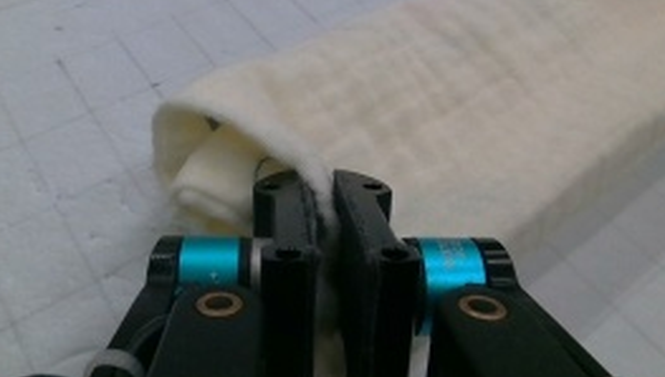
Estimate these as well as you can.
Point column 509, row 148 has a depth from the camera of 5.2 in.
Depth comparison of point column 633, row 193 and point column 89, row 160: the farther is point column 633, row 193.
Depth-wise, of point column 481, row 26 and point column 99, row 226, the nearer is point column 99, row 226.
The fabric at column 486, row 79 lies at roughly 5.7 in from the camera.
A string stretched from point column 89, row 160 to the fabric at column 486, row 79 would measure 4.1 in.
